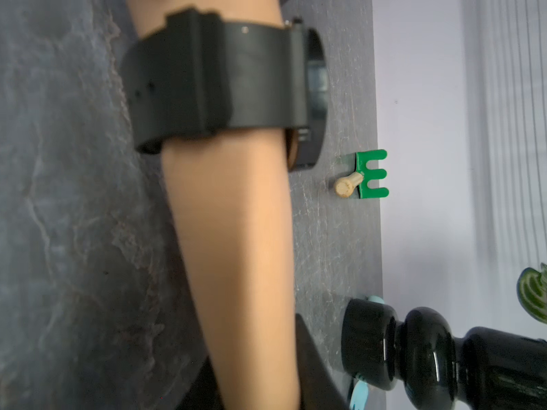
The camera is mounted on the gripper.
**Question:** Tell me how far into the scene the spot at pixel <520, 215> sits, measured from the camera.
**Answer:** 42.7 cm

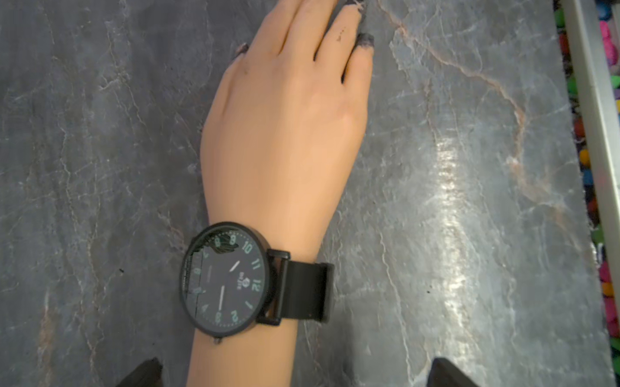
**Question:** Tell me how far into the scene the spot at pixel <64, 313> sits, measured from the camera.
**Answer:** 15.8 cm

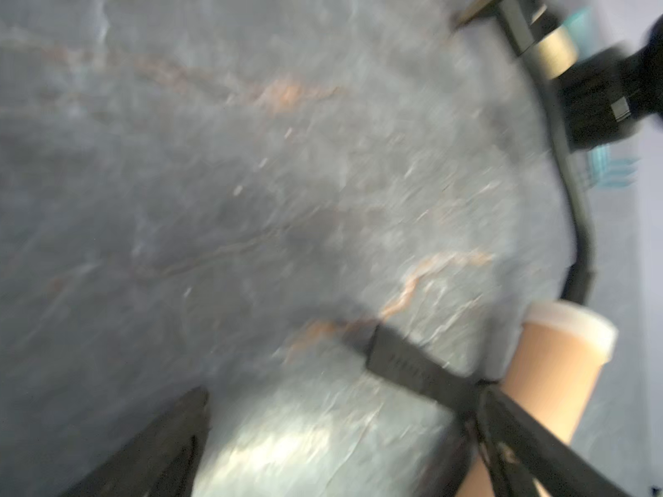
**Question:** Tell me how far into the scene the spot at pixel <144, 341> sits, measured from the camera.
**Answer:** 9.1 cm

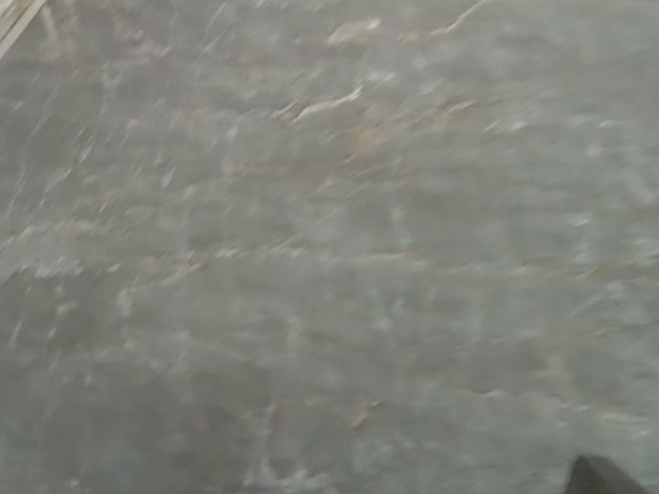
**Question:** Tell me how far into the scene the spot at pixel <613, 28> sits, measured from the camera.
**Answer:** 41.8 cm

